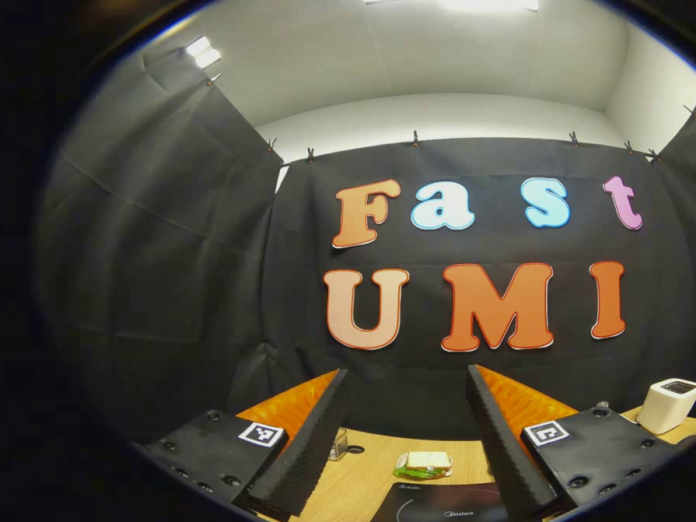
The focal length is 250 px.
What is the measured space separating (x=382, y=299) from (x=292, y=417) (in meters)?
0.715

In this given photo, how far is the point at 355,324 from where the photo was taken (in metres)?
0.807

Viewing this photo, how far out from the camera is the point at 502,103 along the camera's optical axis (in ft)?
4.517

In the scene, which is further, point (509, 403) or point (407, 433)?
point (407, 433)

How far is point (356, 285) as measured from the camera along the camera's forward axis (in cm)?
85.6

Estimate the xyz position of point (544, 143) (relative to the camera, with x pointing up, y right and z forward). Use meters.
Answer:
(0.592, 0.808, 0.703)

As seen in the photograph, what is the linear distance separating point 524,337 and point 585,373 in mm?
286

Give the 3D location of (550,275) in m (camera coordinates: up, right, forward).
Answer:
(-0.052, 0.597, 0.563)

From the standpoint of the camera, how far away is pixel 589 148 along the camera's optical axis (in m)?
0.586

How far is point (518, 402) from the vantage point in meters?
0.076

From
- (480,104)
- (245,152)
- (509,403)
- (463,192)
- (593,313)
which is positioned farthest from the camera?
(480,104)

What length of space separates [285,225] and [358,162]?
18.68 inches

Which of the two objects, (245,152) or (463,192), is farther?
(245,152)

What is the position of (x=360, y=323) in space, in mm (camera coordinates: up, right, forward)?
(-233, 35, 799)

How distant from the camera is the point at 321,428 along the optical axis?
90 millimetres

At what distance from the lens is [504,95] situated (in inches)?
56.06

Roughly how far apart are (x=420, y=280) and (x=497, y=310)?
0.264 m

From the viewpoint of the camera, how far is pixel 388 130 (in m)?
1.606

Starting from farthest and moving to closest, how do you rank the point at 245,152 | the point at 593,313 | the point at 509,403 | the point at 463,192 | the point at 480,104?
1. the point at 480,104
2. the point at 245,152
3. the point at 463,192
4. the point at 593,313
5. the point at 509,403

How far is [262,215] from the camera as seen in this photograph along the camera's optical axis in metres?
1.087

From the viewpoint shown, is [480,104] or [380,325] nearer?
[380,325]

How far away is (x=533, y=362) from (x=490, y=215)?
56.5 cm

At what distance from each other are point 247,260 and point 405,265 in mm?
613
